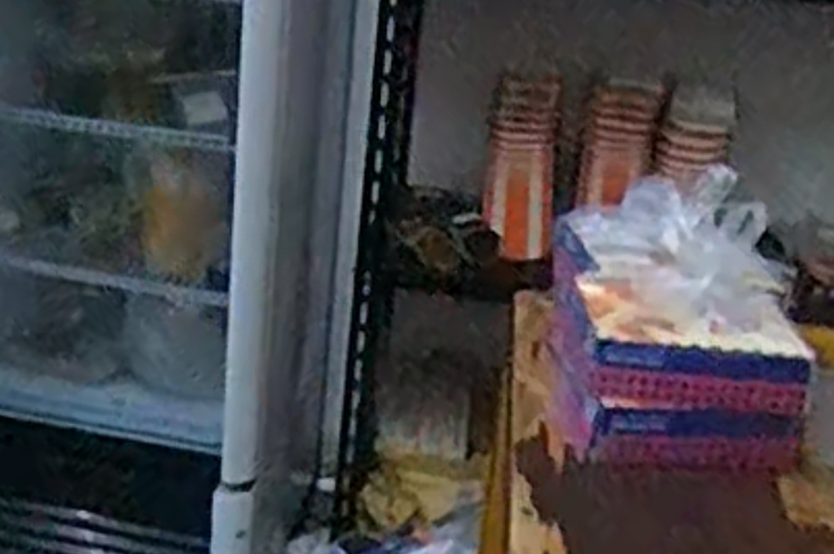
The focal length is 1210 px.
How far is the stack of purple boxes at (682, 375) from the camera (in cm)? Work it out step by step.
Edges: (551, 359), (813, 359)
Actual size: about 23.0 cm
Size in the image = 813 - 551 = 262 px
Distance = focal length * actual size / size in the image = 1210 * 23.0 / 262 = 106.2 cm
